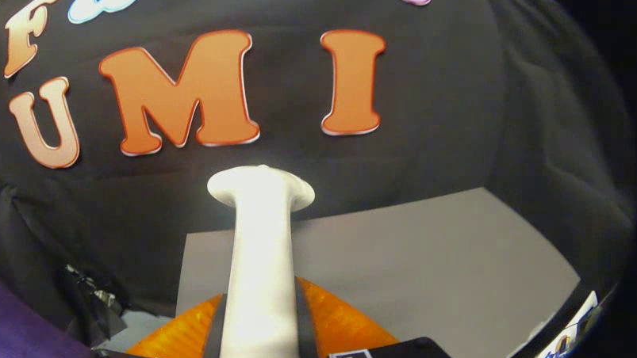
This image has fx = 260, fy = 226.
Distance from camera: which is greater, the spot at pixel (362, 355) or the white garment steamer near (260, 269)?
Options: the spot at pixel (362, 355) | the white garment steamer near (260, 269)
Answer:
the white garment steamer near (260, 269)
the spot at pixel (401, 69) further from lens than the spot at pixel (403, 236)
Options: Yes | No
Answer:
Yes
distance from the spot at pixel (403, 236) to the white garment steamer near (260, 269)?
Options: 0.15 m | 0.27 m
Answer:
0.27 m
Please tell me the depth of the spot at pixel (455, 245) as seen from the camera.
Options: 0.90 m | 0.32 m | 0.19 m | 0.54 m
Answer:
0.32 m
Which is the closer of the two, the spot at pixel (155, 284) or the spot at pixel (193, 34)?
Options: the spot at pixel (155, 284) | the spot at pixel (193, 34)
Answer:
the spot at pixel (193, 34)
distance from camera to the spot at pixel (349, 81)?
Options: 1.05 m | 0.63 m | 0.23 m | 0.38 m
Answer:
0.63 m
Can you estimate how far the spot at pixel (193, 34) is from the spot at pixel (155, 284)?
Options: 1.09 m | 0.75 m | 0.52 m
Answer:
1.09 m
